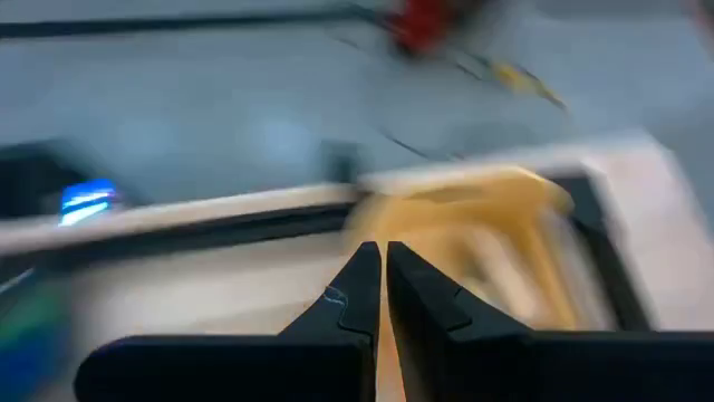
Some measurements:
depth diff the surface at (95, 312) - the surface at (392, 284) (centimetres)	17.2
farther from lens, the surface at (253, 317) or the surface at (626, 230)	surface at (626, 230)
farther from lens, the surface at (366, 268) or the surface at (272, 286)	surface at (272, 286)
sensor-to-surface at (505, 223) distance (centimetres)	28.1
